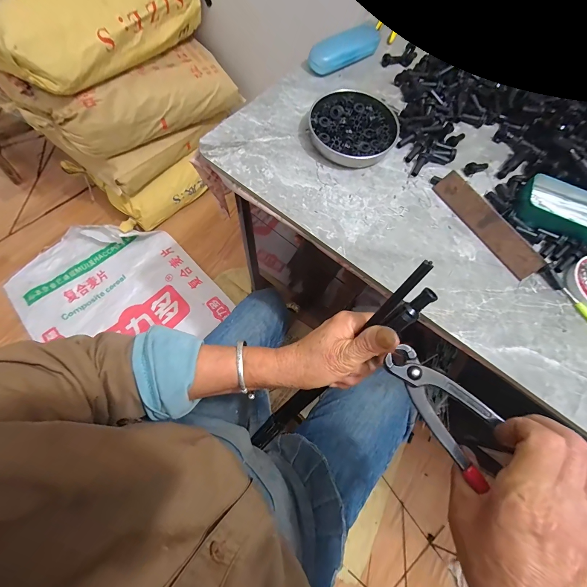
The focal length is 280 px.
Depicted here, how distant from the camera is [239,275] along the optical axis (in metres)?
1.158

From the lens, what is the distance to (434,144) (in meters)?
0.462

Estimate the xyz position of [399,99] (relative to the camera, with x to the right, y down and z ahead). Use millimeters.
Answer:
(194, -355, 520)

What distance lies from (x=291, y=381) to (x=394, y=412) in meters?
0.276

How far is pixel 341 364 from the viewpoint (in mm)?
252

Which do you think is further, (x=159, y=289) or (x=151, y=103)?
(x=159, y=289)

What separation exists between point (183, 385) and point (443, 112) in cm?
58.6

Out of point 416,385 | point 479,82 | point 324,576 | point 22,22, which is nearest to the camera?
point 416,385

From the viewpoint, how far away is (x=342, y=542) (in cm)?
38.8

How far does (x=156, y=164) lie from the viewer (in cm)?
107.0

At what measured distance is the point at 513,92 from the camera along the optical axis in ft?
1.638

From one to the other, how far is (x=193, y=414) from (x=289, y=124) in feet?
1.612

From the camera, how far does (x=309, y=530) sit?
384 mm

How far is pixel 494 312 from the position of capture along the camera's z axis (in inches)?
14.91

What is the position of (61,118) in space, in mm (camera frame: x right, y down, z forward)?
(-650, -490, 796)

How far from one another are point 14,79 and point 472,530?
1361mm

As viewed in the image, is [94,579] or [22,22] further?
[22,22]

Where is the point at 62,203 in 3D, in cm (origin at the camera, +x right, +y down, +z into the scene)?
(-105.2, -41.0, 129.7)

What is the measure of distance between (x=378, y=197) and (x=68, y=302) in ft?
4.043

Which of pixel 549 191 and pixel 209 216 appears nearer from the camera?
pixel 549 191

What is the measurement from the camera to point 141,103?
2.959ft

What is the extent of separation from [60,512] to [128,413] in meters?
0.140

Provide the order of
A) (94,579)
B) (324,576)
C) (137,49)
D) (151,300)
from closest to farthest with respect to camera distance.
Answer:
1. (94,579)
2. (324,576)
3. (137,49)
4. (151,300)
